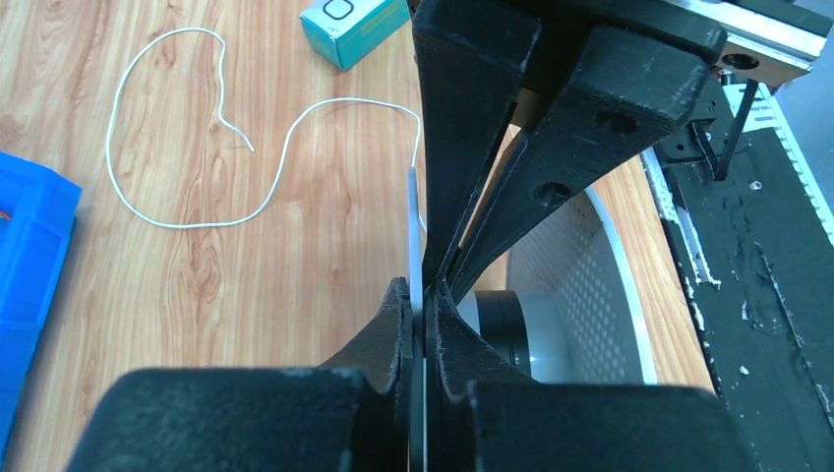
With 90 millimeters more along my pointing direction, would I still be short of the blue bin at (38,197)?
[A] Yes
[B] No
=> A
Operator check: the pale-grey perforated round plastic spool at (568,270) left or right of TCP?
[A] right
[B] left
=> A
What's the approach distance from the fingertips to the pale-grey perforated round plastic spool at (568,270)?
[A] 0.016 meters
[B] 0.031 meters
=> A
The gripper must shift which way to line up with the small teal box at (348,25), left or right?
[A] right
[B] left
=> B
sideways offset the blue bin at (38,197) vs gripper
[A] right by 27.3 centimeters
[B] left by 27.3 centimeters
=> B
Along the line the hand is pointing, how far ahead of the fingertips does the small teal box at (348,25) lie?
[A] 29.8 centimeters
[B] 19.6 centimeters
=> A
